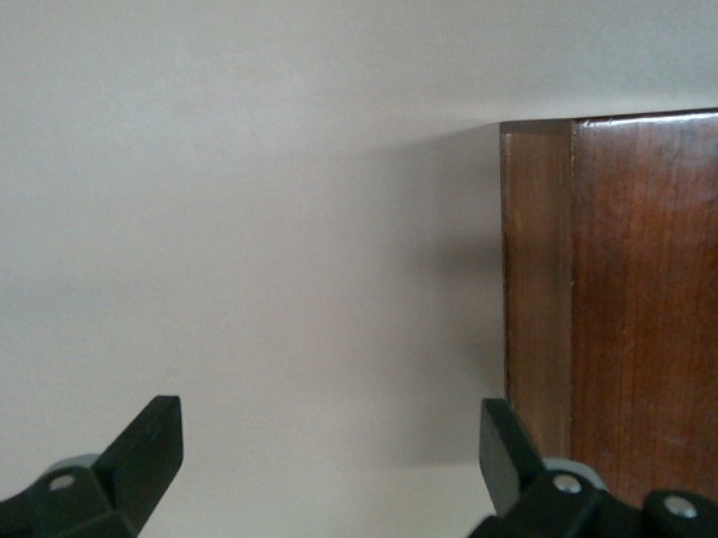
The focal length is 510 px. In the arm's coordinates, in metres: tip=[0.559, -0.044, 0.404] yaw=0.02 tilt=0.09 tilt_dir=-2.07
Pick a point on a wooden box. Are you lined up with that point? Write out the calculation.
Wooden box: at (639, 219)
Spot straight below the gripper: (369, 228)
Error right in the image ≈ 0.193 m
Error up in the image ≈ 0.036 m
Image right, in the arm's axes = (cos(yaw), sin(yaw)) = (cos(0.02), sin(0.02)) = (1.000, 0.020)
Image up, in the arm's axes = (-sin(yaw), cos(yaw)) = (-0.020, 1.000)
Move = error right × image right + error up × image up = 0.193 × (1.000, 0.020) + 0.036 × (-0.020, 1.000) = (0.192, 0.040) m
Target = tip + move = (0.559, -0.044) + (0.192, 0.040) = (0.751, -0.004) m
Distance to move = √(0.192² + 0.040²) = 0.196 m
Lined up (within 0.02 m)? 0.196 ≥ 0.02, so no
